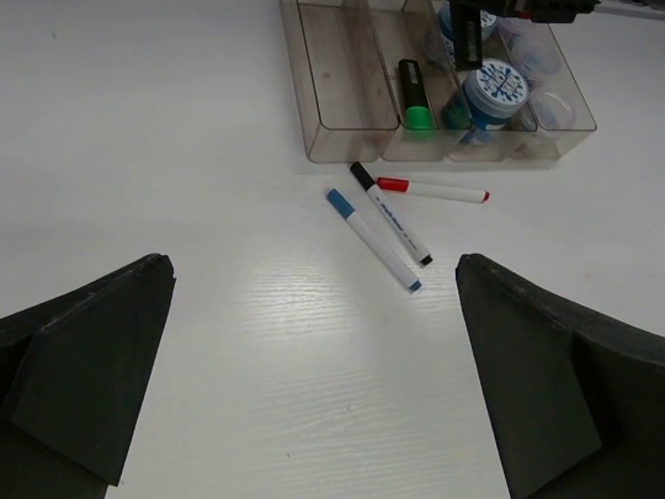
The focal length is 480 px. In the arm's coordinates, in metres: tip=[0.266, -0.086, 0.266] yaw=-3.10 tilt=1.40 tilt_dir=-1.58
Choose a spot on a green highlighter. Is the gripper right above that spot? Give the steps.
Green highlighter: pixel (415, 97)
Where the gripper would land: (243, 391)
Offset right in the picture ≈ 0.163 m
Offset up in the picture ≈ 0.310 m
Picture right, in the arm's axes = (cos(yaw), sin(yaw)) = (cos(-3.10), sin(-3.10)) = (-0.999, -0.042)
Picture up, in the arm's axes = (-sin(yaw), cos(yaw)) = (0.042, -0.999)
Move = offset right × picture right + offset up × picture up = 0.163 × (-0.999, -0.042) + 0.310 × (0.042, -0.999) = (-0.150, -0.317) m
Goal = tip + move = (0.266, -0.086) + (-0.150, -0.317) = (0.116, -0.403) m
Distance to move = √((-0.150)² + (-0.317)²) = 0.351 m
Lined up (within 0.02 m)? 0.351 ≥ 0.02, so no
